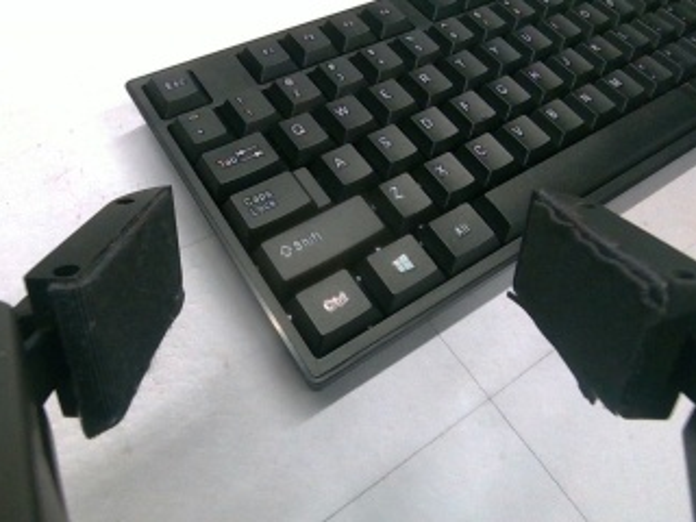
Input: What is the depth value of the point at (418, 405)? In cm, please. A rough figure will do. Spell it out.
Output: Fourteen centimetres
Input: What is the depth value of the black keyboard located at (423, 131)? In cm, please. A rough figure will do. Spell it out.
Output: Sixteen centimetres
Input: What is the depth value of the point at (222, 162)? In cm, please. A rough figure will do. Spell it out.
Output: Fifteen centimetres
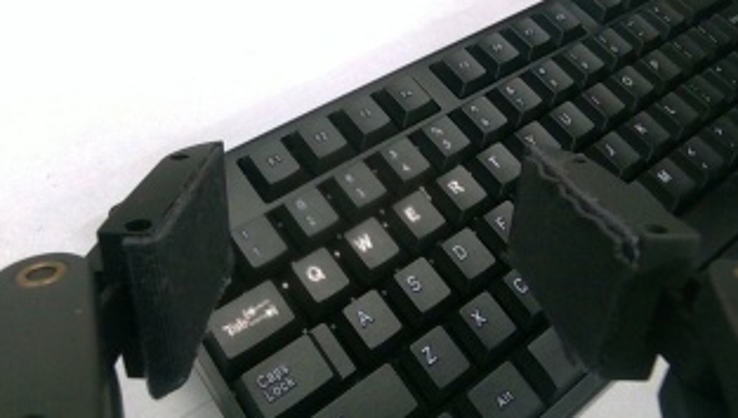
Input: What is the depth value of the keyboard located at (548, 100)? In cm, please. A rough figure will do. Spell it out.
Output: Twenty centimetres
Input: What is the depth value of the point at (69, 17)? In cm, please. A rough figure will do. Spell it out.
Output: Twenty-one centimetres
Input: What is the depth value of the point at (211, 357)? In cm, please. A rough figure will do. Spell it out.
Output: Fourteen centimetres
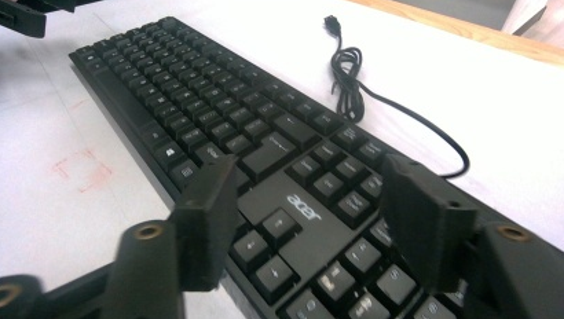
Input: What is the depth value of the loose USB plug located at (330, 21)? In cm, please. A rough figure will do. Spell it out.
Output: Thirty-seven centimetres
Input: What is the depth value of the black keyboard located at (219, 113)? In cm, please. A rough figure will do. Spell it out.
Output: Twenty-three centimetres
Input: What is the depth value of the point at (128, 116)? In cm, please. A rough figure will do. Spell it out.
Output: Twenty-three centimetres
